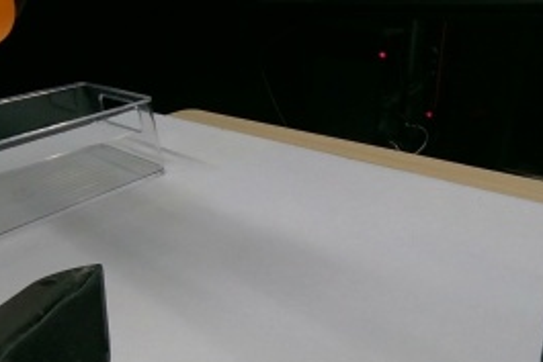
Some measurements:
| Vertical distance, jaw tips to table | 114 millimetres. |
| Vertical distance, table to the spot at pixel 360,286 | 0 millimetres. |
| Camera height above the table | 180 millimetres. |
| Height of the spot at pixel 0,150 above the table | 72 millimetres. |
